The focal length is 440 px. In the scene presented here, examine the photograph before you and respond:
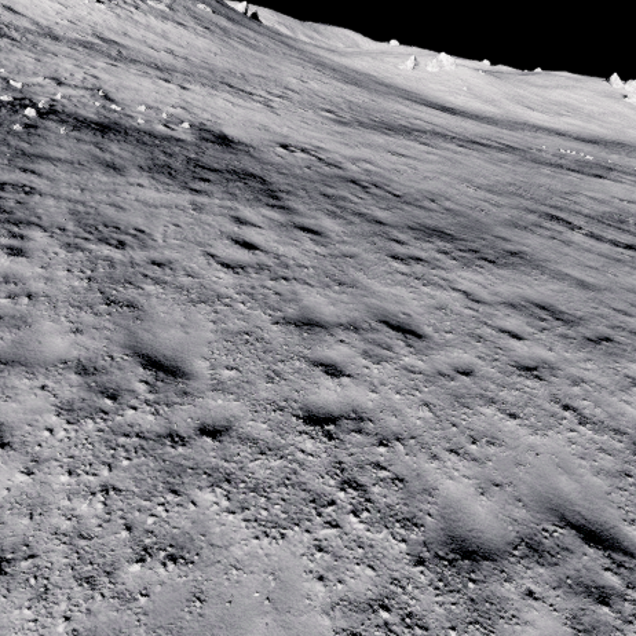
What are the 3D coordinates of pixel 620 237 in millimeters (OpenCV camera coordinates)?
(11664, -3123, 15934)

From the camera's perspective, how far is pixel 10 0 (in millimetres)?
29914

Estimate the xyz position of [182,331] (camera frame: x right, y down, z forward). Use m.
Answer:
(-2.04, 0.16, 6.92)

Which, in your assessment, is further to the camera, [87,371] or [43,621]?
[87,371]

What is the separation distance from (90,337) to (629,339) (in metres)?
10.4

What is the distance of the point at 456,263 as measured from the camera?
10998 millimetres

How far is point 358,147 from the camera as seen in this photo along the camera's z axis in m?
20.2

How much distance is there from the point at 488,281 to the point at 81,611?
947cm

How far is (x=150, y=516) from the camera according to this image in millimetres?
4563

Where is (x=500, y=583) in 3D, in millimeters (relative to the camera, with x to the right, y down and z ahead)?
(1845, 2629, 4553)

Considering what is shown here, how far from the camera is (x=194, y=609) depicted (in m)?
4.00

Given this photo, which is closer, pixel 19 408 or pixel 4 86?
pixel 19 408

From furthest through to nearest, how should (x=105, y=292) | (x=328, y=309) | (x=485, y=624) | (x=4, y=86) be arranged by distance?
(x=4, y=86) > (x=328, y=309) > (x=105, y=292) > (x=485, y=624)

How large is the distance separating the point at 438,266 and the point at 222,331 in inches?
233

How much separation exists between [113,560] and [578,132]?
71.8 m

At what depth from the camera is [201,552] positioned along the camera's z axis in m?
4.37

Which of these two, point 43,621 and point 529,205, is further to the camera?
point 529,205

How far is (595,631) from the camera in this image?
14.2ft

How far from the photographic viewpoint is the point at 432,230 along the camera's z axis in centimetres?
1272

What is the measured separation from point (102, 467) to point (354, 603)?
284 centimetres

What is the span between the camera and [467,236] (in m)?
12.9

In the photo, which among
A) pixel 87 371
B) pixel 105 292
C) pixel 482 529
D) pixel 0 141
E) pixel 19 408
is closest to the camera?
pixel 482 529

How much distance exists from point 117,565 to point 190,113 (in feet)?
63.4
